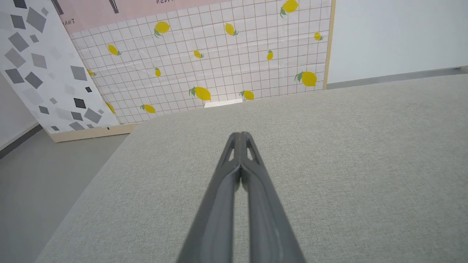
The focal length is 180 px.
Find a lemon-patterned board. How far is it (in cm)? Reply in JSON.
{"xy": [218, 52], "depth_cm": 89.5}
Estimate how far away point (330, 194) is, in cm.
23.2
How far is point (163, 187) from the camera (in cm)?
29.0
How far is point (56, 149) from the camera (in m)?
1.18
